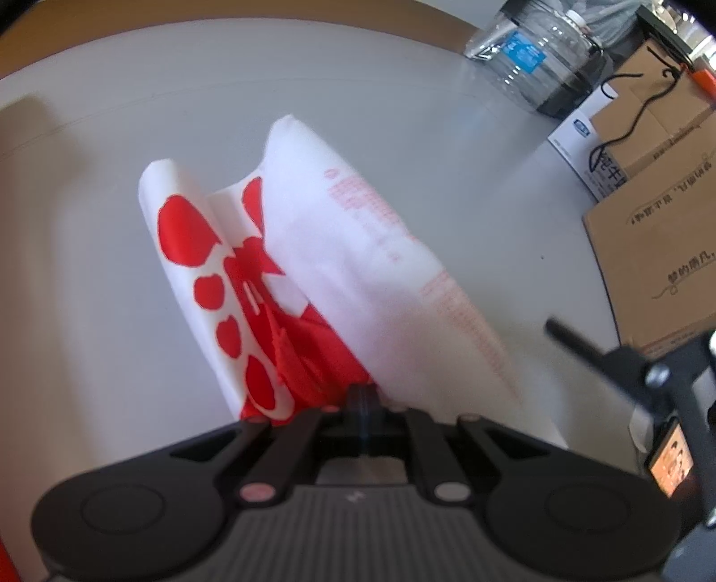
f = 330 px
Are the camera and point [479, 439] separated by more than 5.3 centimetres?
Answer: Yes.
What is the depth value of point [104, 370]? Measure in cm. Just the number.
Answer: 11.8
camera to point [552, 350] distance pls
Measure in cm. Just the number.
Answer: 24.3
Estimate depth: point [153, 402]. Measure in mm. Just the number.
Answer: 125
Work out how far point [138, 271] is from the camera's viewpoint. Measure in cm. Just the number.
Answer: 14.1
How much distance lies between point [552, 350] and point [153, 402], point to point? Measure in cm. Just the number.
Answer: 28.5
